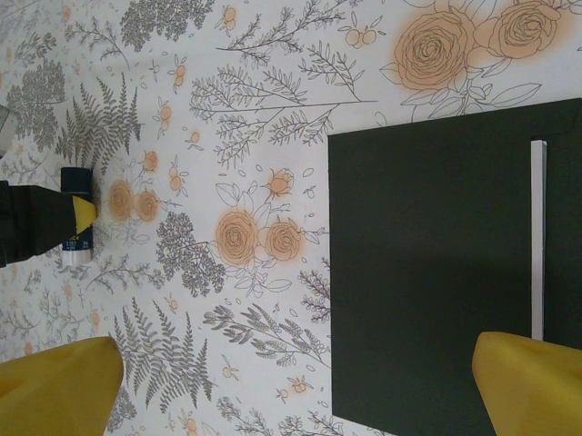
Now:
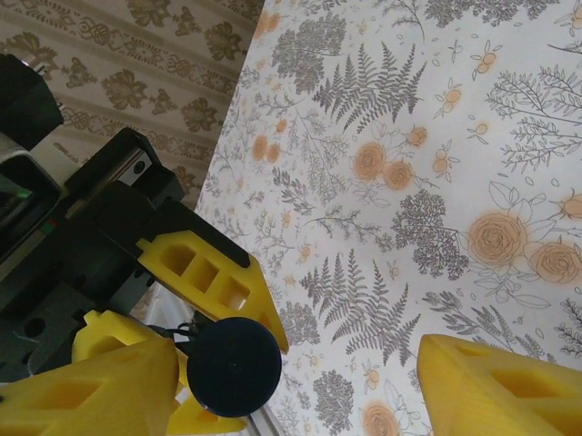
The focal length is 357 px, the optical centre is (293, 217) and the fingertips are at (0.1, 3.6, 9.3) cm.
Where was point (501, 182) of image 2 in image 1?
[223, 181]
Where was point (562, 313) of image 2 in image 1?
[301, 286]
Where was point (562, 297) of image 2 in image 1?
[296, 271]
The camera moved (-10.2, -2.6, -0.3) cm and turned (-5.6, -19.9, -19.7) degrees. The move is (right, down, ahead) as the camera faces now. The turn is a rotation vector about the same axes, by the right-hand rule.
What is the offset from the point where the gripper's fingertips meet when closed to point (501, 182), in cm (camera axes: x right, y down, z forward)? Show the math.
In image 1: (223, 181)
Lens distortion: small
Corrected for the turn = (223, 181) rotated by (5.6, 19.9, 19.7) degrees = (369, 145)
Disparity in x = 369 - 501 = -132 px
Pixels from centre = 369 - 293 = 76 px
Depth = (focal length * move right - pixels from centre * move ahead) / disparity = (357 * (-10.2) - 76 * (-0.3)) / (-132) = (-3641.4 - (-22.8)) / (-132) = -3618.6 / (-132) = 27.4 cm
Right of the camera ~ 16.2 cm
Down from the camera ~ -2.8 cm
From the fingertips = (right, down, depth) - fingertips = (16.2, -2.8, 27.4) - (0.1, 3.6, 9.3) = (16.1, -6.4, 18.1) cm
If I closed now, would that point be between the fingertips? no
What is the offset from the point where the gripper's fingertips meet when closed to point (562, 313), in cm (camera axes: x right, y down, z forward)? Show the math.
In image 1: (301, 286)
Lens distortion: small
Corrected for the turn = (301, 286) rotated by (5.6, 19.9, 19.7) degrees = (408, 274)
Disparity in x = 408 - 562 = -154 px
Pixels from centre = 408 - 293 = 115 px
Depth = (focal length * move right - pixels from centre * move ahead) / disparity = (357 * (-10.2) - 115 * (-0.3)) / (-154) = (-3641.4 - (-34.5)) / (-154) = -3606.9 / (-154) = 23.4 cm
Right of the camera ~ 17.9 cm
Down from the camera ~ 6.4 cm
From the fingertips = (right, down, depth) - fingertips = (17.9, 6.4, 23.4) - (0.1, 3.6, 9.3) = (17.8, 2.8, 14.1) cm
If I closed now, would that point be between the fingertips? no
